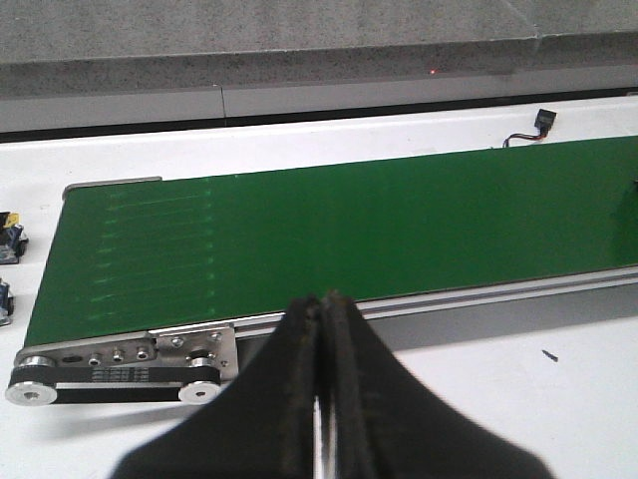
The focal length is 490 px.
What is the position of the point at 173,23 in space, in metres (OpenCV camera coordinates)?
(-0.169, -0.225, 0.571)

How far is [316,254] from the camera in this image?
1.181ft

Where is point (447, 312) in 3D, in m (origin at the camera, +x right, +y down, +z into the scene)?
(0.107, 0.080, 0.411)

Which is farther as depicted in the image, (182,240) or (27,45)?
(27,45)

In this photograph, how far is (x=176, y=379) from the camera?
0.311 metres

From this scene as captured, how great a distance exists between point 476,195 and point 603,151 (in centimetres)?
14.6

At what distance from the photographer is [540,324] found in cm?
40.4

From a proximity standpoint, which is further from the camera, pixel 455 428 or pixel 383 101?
pixel 383 101

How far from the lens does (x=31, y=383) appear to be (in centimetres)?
28.3

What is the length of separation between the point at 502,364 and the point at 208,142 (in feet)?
1.265

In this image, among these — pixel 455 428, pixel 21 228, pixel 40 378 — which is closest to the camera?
pixel 455 428

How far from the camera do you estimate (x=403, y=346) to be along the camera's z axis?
387mm

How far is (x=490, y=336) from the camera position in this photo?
39.6 cm

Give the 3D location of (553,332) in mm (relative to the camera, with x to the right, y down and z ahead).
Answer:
(189, 93, 398)

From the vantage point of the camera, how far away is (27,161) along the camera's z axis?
533 mm

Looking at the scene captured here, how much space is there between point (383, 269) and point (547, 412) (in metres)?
0.155

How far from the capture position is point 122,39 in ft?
1.755

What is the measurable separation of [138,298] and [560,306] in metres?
0.338

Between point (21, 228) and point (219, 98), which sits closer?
point (21, 228)

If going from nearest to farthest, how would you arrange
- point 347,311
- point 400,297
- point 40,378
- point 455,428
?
point 455,428 → point 347,311 → point 40,378 → point 400,297

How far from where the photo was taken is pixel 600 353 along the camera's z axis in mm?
385

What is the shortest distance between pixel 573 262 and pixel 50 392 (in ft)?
1.172

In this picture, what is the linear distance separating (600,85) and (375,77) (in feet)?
1.054
